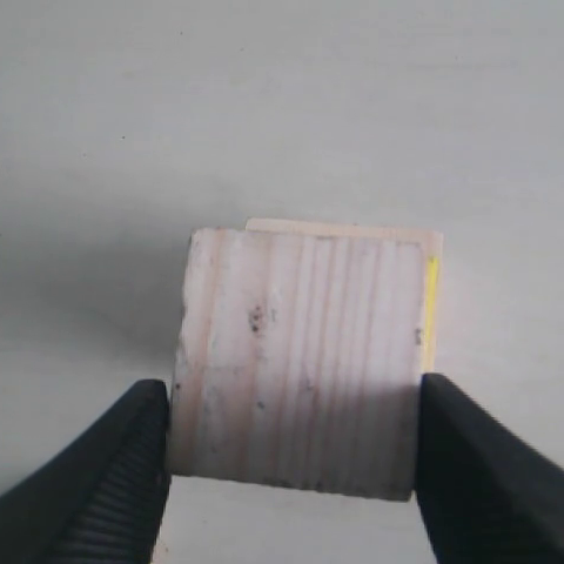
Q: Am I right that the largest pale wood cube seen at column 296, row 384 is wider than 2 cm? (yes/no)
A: yes
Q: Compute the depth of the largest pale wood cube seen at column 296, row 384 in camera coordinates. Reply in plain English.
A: The largest pale wood cube seen at column 296, row 384 sits 11.2 cm from the camera.
